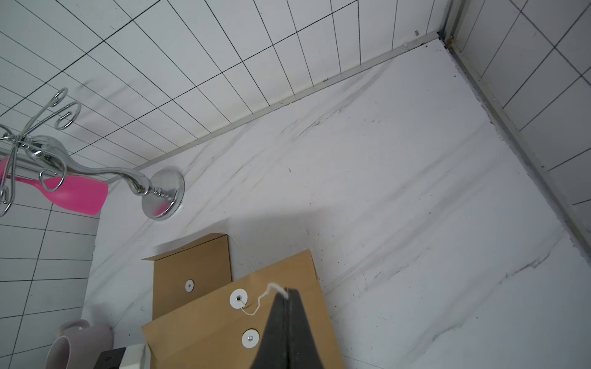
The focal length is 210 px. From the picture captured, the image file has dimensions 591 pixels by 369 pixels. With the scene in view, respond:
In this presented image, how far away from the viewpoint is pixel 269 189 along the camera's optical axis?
0.512 meters

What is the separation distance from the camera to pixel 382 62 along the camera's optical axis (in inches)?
20.07

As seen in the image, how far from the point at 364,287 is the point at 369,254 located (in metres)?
0.055

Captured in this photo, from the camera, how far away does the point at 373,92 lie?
1.618ft

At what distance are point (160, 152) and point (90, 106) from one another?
0.205m

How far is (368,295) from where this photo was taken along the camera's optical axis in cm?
36.7

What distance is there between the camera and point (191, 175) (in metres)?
0.625

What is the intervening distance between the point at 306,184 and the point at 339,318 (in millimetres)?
254

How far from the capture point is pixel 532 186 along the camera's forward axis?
0.335m

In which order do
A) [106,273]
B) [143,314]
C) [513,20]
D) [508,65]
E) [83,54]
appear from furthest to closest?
[106,273] → [143,314] → [83,54] → [508,65] → [513,20]

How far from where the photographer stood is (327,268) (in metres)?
0.406

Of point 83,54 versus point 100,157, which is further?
point 100,157

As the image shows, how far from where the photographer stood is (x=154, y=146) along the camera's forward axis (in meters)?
0.665

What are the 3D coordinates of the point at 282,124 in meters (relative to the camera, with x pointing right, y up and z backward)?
(-0.014, 0.153, -0.562)

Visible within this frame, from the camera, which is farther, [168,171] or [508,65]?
[168,171]

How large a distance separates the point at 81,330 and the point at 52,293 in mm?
211

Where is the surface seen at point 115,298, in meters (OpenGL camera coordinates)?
(-0.482, -0.297, -0.579)
